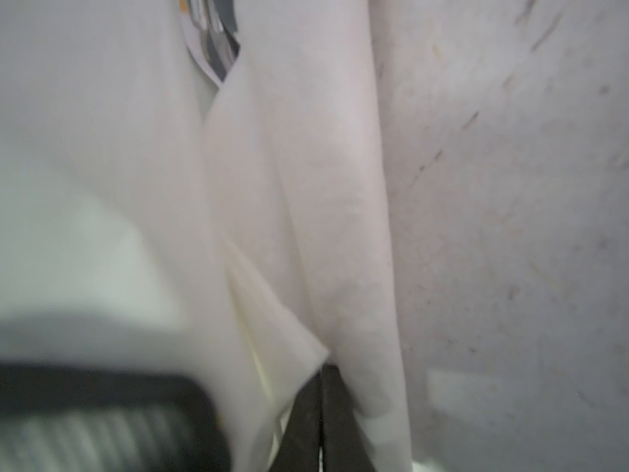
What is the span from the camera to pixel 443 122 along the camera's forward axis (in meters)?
0.064

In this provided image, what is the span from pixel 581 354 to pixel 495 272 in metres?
0.022

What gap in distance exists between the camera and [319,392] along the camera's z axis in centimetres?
8.0

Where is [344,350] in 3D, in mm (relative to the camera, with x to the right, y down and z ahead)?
(10, 34, 85)

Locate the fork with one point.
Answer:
(217, 36)

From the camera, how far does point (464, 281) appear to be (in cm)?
6.8

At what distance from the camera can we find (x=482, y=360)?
0.227ft

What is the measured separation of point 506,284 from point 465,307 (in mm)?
11

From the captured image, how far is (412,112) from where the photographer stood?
0.067 metres

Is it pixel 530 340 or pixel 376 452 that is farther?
pixel 376 452

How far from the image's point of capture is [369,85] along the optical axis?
0.224ft

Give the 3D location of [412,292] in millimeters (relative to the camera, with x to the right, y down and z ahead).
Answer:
(29, 15, 78)

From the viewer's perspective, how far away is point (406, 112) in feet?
0.224

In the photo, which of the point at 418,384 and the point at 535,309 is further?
the point at 418,384

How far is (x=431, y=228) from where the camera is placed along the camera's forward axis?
7.0 centimetres

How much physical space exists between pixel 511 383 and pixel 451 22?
0.082m
